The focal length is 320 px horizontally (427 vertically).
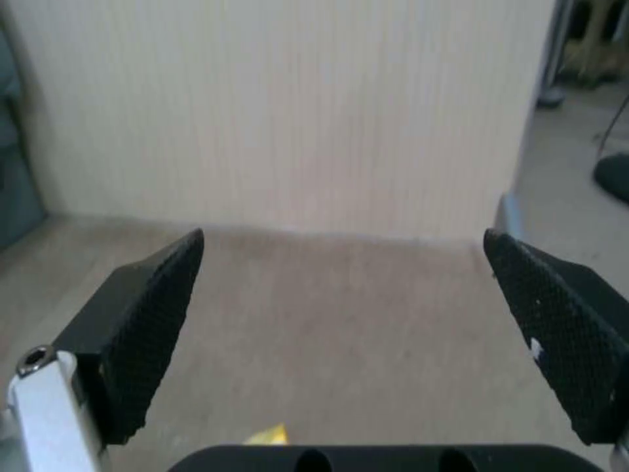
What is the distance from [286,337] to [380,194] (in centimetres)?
35.9

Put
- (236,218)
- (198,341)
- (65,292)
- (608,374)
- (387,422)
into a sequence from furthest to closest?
1. (236,218)
2. (65,292)
3. (198,341)
4. (387,422)
5. (608,374)

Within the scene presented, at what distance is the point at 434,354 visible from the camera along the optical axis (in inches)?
21.75

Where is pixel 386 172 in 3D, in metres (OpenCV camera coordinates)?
(0.171, -0.115, 0.755)

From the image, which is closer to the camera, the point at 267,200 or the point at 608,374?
the point at 608,374

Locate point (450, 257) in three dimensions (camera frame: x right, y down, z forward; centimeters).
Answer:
(32.3, 3.4, 76.0)

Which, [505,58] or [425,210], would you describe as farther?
[425,210]

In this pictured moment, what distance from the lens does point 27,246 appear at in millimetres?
802

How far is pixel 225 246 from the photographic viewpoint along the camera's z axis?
2.628 ft

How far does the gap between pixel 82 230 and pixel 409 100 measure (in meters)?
0.866

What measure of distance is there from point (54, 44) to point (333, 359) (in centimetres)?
79.3

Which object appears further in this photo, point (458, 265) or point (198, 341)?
point (458, 265)

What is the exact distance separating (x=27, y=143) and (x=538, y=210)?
140.5 cm

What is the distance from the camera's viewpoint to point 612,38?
234.2 cm

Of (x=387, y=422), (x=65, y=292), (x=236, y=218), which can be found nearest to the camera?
(x=387, y=422)

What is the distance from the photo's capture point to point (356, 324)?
1.990 ft

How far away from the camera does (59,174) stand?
0.854 m

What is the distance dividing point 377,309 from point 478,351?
7.25 inches

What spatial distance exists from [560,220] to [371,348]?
690 mm

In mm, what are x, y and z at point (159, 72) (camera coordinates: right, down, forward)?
(-344, -277, 710)

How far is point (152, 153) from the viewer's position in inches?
31.54

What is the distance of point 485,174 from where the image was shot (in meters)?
0.731

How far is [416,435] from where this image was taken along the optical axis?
451 millimetres
